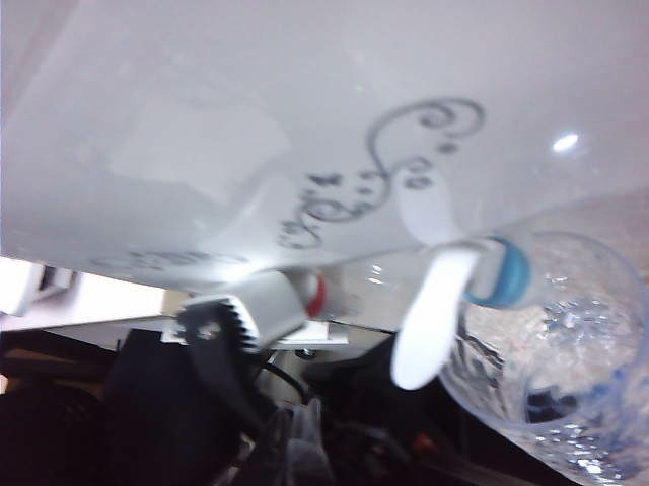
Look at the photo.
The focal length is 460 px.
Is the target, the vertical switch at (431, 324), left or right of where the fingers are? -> right
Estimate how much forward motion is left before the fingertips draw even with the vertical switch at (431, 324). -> approximately 51 mm
